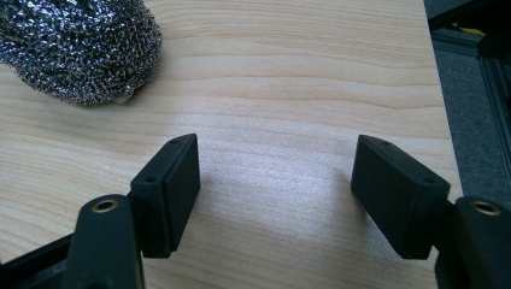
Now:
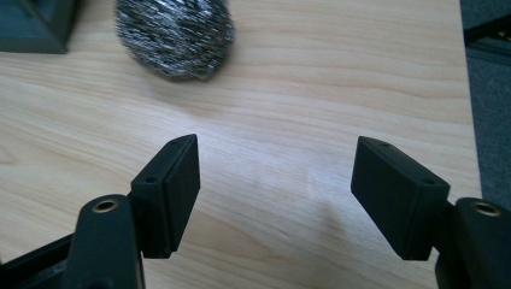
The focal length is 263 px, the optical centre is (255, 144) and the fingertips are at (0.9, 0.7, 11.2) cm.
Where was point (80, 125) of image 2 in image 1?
out of view
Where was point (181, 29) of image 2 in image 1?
[71, 42]
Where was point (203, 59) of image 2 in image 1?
[114, 78]
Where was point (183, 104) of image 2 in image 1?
[99, 137]
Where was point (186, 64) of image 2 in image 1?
[91, 86]
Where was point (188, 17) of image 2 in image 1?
[77, 25]
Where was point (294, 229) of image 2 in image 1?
out of view
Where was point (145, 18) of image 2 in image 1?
[14, 28]
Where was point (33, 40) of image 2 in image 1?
out of view
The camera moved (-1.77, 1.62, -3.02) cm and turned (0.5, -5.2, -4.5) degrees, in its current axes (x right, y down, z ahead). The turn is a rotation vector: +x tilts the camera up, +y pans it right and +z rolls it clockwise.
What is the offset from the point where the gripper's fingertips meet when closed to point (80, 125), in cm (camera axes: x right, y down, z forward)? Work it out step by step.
In image 1: out of view, so can't triangulate
Depth by eye ≈ 15.0 cm
Right of the camera = (x − centre x) × depth / focal length = (80 − 255) × 15.0 / 263 = -10.0 cm
Down from the camera = (y − centre y) × depth / focal length = (125 − 144) × 15.0 / 263 = -1.1 cm
Offset = (right, down, depth) − fingertips = (-10.0, -1.1, 15.0) − (0.9, 0.7, 11.2) = (-10.9, -1.8, 3.8) cm
Between the fingers? no
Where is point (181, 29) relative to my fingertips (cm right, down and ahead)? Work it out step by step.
In image 1: (71, 42)
Lens distortion: small
Corrected for the turn = (71, 42) rotated by (-0.5, 5.2, 4.5) degrees = (113, 38)
Shift in x = 113 − 181 = -68 px
Pixels from centre = 113 − 255 = -142 px
Depth = (focal length × move right − pixels from centre × move ahead) / shift = (263 × (-1.77) − (-142) × (-3.02)) / (-68) = (-465.51 − 428.84) / (-68) = -894.35 / (-68) = 13.2 cm
Right of the camera = (x − centre x) × depth / focal length = (181 − 255) × 13.2 / 263 = -3.7 cm
Down from the camera = (y − centre y) × depth / focal length = (29 − 144) × 13.2 / 263 = -5.8 cm
Offset = (right, down, depth) − fingertips = (-3.7, -5.8, 13.2) − (0.9, 0.7, 11.2) = (-4.6, -6.5, 2.0) cm
Between the fingers? no
